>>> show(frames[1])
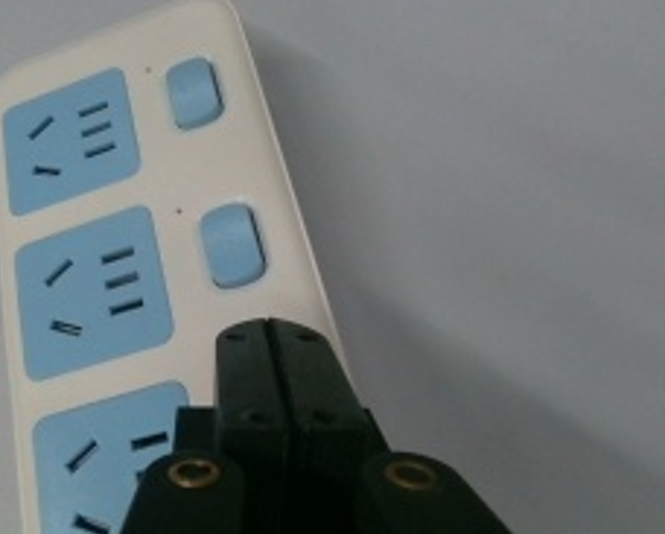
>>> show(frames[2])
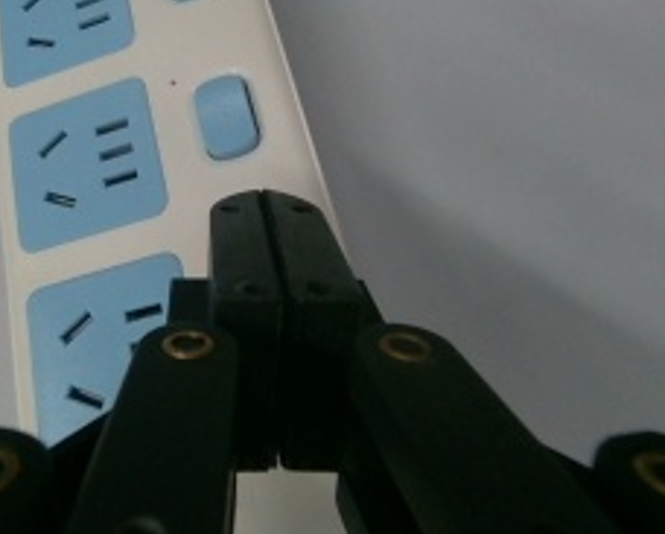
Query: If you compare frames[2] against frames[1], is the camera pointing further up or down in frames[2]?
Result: down
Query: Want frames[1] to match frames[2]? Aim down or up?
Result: down
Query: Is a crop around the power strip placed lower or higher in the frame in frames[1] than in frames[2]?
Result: lower
